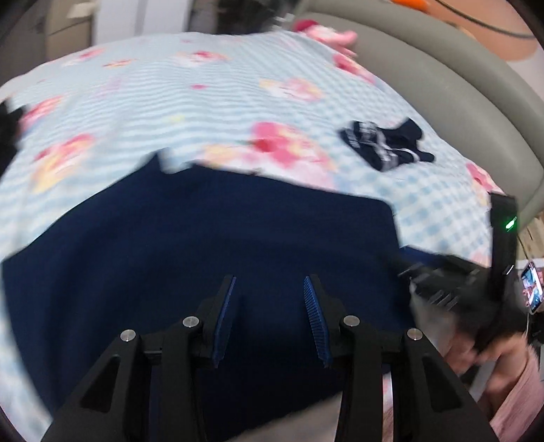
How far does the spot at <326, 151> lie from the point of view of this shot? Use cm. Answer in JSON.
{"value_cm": 33.1}
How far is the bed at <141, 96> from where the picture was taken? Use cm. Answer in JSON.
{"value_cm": 31.6}
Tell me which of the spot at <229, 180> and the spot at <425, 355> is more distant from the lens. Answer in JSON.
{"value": "spot at <229, 180>"}
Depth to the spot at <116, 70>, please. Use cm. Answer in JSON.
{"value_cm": 40.3}
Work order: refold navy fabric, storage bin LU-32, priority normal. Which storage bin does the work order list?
Bin LU-32
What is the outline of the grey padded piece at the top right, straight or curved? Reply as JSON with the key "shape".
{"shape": "curved"}
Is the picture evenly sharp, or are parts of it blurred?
Parts of it are blurred, especially toward the left and right sides.
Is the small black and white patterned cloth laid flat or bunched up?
It is bunched up.
